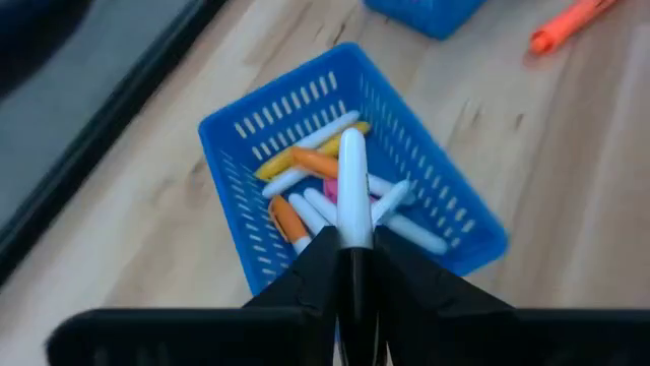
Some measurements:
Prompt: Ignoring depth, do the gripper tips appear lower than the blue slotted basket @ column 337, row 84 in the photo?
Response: Yes.

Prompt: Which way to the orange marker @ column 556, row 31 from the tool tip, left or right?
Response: It's right for the orange marker @ column 556, row 31.

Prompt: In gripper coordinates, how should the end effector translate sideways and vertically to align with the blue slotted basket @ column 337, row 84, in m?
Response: The gripper should go 0.004m left and 0.044m up.

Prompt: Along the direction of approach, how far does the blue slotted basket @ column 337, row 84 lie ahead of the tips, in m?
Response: Estimated 0.136m.

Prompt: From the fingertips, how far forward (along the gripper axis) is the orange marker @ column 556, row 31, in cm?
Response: 15.6cm or so.

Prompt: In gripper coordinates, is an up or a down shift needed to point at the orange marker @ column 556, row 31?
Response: Go up.

